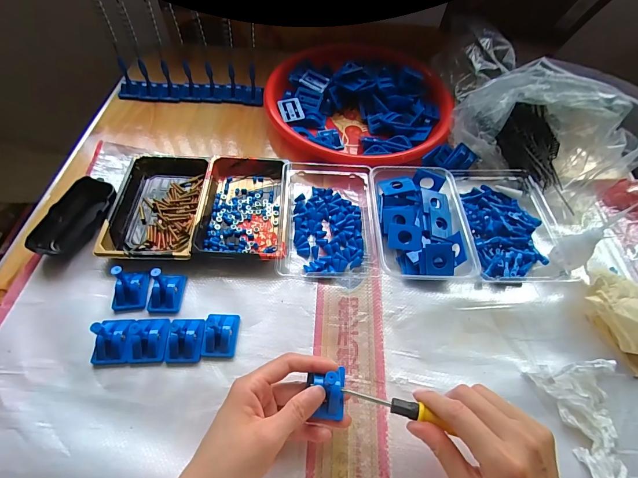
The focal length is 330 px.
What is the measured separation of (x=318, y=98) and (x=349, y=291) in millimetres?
341

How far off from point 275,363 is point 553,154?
1.712 feet

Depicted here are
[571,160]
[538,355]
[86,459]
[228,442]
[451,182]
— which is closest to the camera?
[228,442]

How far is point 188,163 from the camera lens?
47.5 cm

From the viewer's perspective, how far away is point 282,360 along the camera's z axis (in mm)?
289

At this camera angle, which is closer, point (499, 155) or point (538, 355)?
point (538, 355)

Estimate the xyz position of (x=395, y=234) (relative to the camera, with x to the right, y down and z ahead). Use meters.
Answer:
(0.094, -0.006, 0.410)

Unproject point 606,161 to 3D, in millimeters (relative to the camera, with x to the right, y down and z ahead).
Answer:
(401, -109, 465)

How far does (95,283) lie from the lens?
38.0cm

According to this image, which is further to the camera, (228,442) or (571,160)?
(571,160)

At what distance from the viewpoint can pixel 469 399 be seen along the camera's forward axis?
265 mm

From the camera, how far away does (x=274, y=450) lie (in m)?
0.242

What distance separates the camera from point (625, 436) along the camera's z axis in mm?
325

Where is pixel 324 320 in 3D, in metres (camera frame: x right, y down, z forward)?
(0.006, 0.091, 0.368)

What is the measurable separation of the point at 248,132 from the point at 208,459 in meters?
0.447

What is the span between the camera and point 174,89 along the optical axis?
573 millimetres

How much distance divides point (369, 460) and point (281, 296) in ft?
0.591

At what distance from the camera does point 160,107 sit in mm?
560

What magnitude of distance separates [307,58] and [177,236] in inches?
15.71

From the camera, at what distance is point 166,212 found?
16.93 inches

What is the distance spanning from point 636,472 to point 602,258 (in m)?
0.248

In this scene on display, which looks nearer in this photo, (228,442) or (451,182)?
(228,442)

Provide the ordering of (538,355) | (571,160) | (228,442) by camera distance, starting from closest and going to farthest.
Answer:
1. (228,442)
2. (538,355)
3. (571,160)
